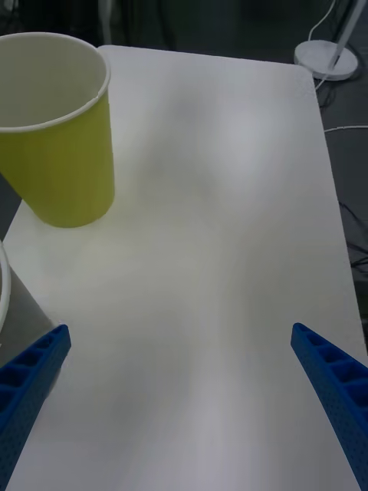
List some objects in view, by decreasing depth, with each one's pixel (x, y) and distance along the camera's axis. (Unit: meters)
- white lamp stand: [326, 60]; 2.237 m
- black cable: [326, 93]; 2.123 m
- yellow-green paper cup: [56, 146]; 0.360 m

